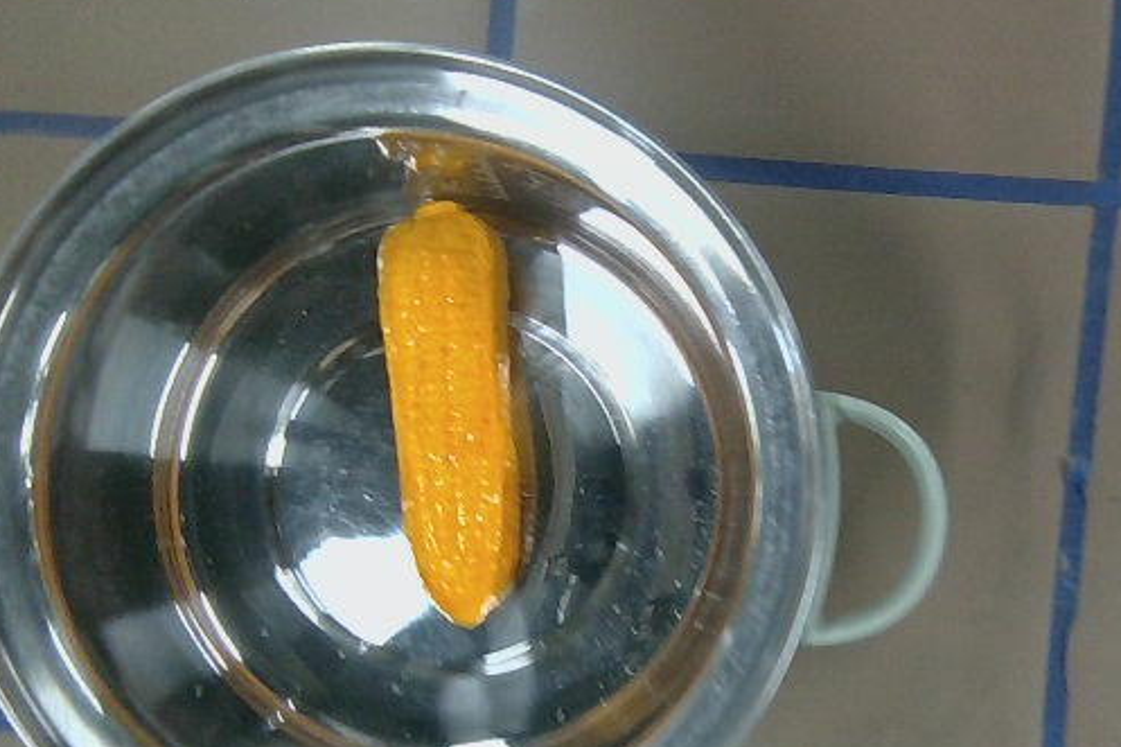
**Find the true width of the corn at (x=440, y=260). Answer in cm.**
4 centimetres

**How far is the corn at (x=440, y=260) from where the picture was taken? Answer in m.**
0.32 metres

